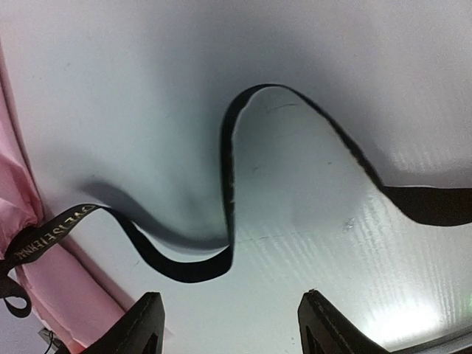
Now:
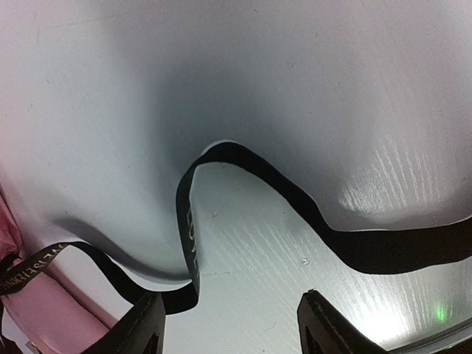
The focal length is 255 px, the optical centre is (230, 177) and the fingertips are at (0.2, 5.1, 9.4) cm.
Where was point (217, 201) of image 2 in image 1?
[261, 151]
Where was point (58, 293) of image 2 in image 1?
[75, 268]
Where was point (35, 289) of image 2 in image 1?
[51, 262]
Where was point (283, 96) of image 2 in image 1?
[327, 39]
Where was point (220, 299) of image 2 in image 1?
[254, 272]
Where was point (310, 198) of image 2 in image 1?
[358, 146]
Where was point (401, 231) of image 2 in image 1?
[445, 189]
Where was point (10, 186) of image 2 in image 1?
[36, 152]
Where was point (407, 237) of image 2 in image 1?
[453, 196]
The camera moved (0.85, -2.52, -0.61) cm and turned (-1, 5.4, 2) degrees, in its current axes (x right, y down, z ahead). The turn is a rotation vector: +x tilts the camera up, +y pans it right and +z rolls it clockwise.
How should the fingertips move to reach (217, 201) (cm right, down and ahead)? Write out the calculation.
In image 1: (261, 151)
Lens distortion: small
With the camera's turn undone = (261, 151) rotated by (1, -5.4, -2) degrees = (236, 146)
Shift in y = 146 - 201 = -55 px
Pixels from centre = 146 - 177 = -31 px
Depth = (focal length * move down - pixels from centre * move ahead) / shift = (255 * (-2.52) - (-31) * (-0.61)) / (-55) = (-642.6 - 18.91) / (-55) = -661.51 / (-55) = 12.0 cm
Right of the camera = (x - centre x) * depth / focal length = (217 - 230) * 12.0 / 255 = -0.6 cm
Down from the camera = (y - centre y) * depth / focal length = (201 - 177) * 12.0 / 255 = 1.1 cm
From the fingertips = (right, down, depth) - fingertips = (-0.6, 1.1, 12.0) - (0.2, 5.1, 9.4) = (-0.8, -4.0, 2.6) cm
Would the fingertips close on that exact spot? no
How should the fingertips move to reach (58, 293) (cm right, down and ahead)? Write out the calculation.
In image 1: (75, 268)
Lens distortion: too large to triangulate
Depth: about 19.5 cm
Right of the camera: about -17.1 cm
Down from the camera: about 11.5 cm
From the fingertips = (right, down, depth) - fingertips = (-17.1, 11.5, 19.5) - (0.2, 5.1, 9.4) = (-17.3, 6.4, 10.1) cm
Would the fingertips close on that exact spot? no
